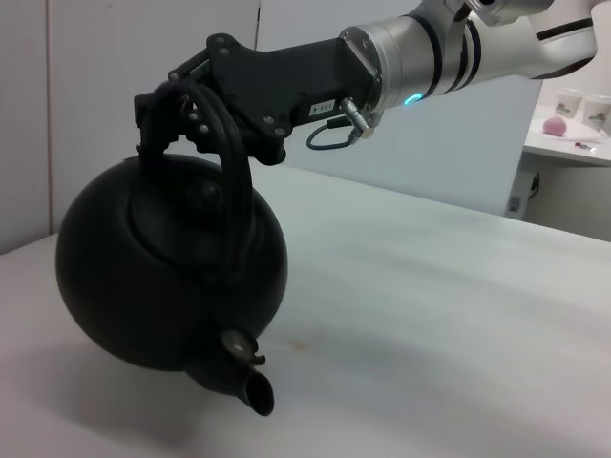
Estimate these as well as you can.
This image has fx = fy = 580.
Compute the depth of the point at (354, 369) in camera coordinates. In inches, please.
Its depth is about 16 in.
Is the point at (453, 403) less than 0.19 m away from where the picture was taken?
No.
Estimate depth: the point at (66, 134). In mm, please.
I'd estimate 536 mm.
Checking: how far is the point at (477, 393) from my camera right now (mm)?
Approximately 401 mm.
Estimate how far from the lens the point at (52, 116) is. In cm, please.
The camera is 51 cm from the point at (52, 116).
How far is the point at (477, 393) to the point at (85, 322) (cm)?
Approximately 26 cm.
